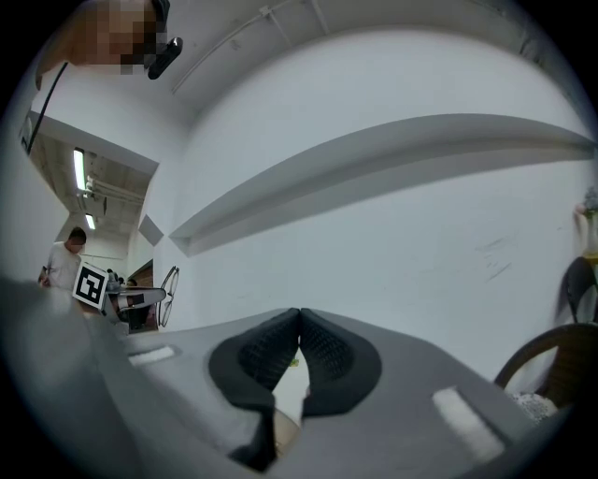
Question: farther from camera: the surface at (249,150) or the surface at (378,228)?
Answer: the surface at (249,150)

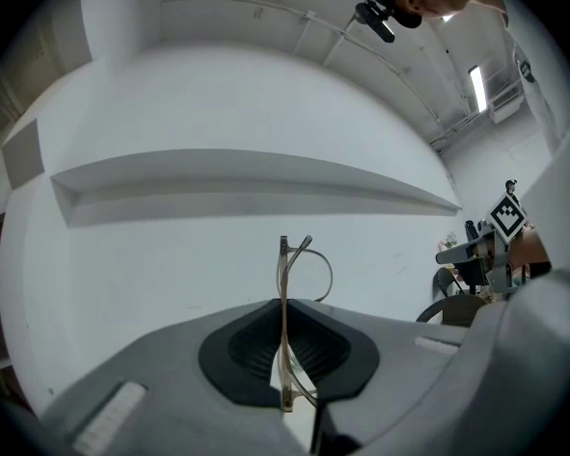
Question: farther from camera: the surface at (223,213) or the surface at (416,188)?
Answer: the surface at (416,188)

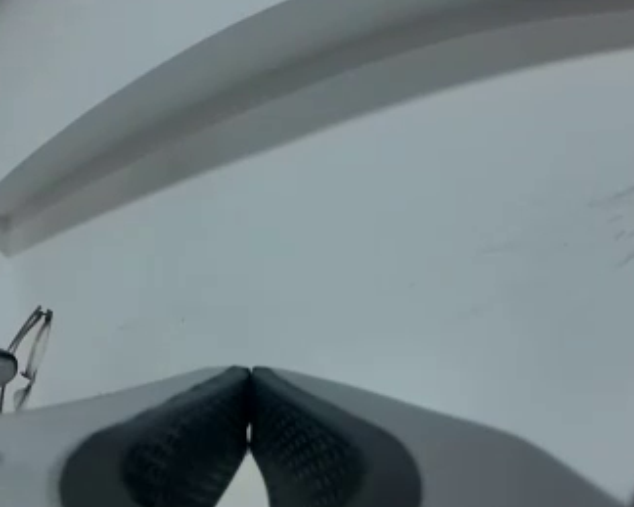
Question: farther from camera: the surface at (141,196) or the surface at (73,108)?
Answer: the surface at (141,196)

